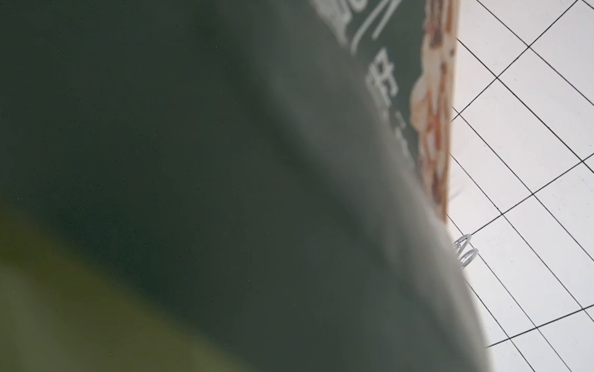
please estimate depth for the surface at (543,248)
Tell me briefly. About 0.570 metres from the camera.
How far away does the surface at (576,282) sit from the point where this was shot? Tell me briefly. I'd estimate 0.559 metres.
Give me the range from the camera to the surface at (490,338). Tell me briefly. About 0.674 metres.
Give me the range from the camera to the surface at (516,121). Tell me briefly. It's about 0.538 metres away.
